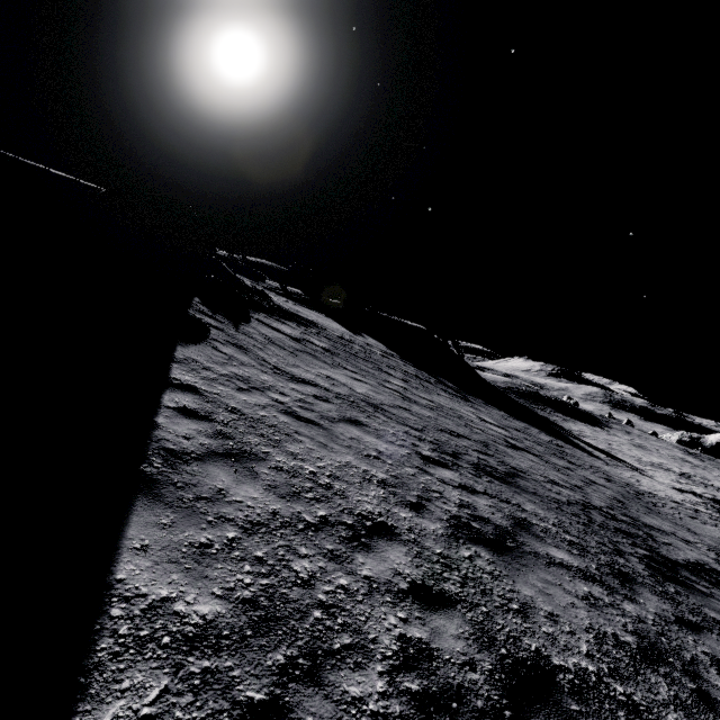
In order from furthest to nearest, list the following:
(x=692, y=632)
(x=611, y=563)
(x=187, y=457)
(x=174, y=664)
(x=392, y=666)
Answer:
(x=611, y=563)
(x=692, y=632)
(x=187, y=457)
(x=392, y=666)
(x=174, y=664)

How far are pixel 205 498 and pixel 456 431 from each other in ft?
33.9

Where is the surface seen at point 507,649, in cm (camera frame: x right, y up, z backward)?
(158, -309, -384)

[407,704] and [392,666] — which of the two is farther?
[392,666]

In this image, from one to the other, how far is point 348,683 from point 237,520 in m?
1.83

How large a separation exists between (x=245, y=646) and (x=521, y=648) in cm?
309

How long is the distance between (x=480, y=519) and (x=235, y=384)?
556cm

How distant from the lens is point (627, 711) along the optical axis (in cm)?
375

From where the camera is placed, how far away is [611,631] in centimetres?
505

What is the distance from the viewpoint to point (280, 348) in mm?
12578

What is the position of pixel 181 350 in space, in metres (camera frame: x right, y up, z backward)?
(-3.97, 0.21, -8.02)

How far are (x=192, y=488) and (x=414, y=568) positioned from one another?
2812mm

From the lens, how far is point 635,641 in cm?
508

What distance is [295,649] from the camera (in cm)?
281

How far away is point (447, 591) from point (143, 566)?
10.9ft

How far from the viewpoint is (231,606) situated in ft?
9.55

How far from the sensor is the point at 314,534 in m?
4.21

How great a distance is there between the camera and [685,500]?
2197cm

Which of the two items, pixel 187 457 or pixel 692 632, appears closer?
pixel 187 457

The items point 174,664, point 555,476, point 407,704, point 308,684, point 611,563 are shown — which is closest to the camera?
point 174,664

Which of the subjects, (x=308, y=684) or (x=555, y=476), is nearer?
(x=308, y=684)

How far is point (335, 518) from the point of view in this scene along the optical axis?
4.71 metres

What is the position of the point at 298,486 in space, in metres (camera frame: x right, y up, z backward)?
(-0.86, -1.77, -5.03)
